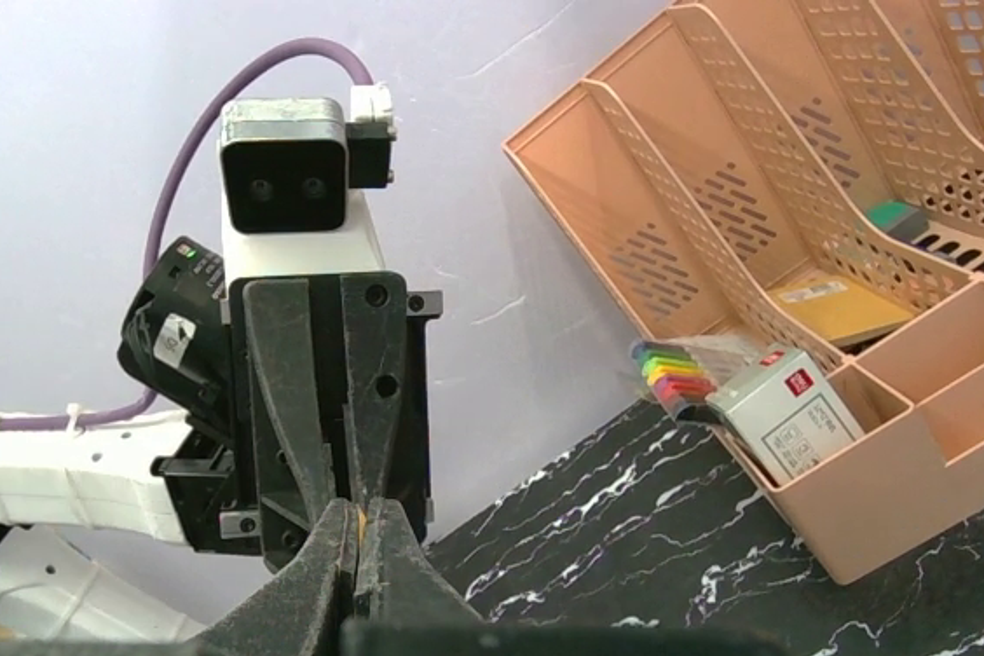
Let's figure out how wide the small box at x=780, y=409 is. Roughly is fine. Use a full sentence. From the image, the width of the small box at x=780, y=409 is estimated at 2 inches.
